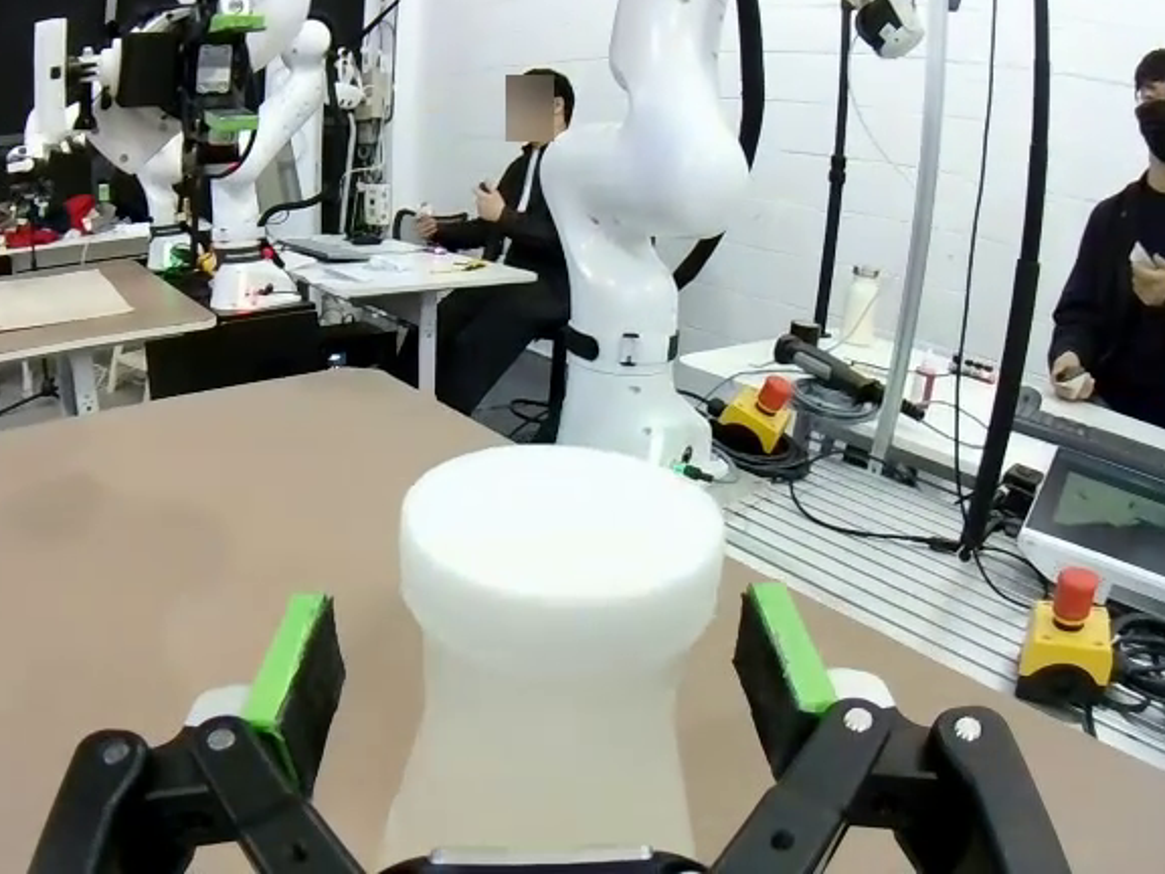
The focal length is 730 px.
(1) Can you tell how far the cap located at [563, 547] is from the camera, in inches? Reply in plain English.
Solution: The range from the camera to the cap located at [563, 547] is 3.9 in.
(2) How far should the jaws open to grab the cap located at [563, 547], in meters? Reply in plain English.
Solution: A gripper closing on the cap located at [563, 547] needs an opening of about 0.045 m.
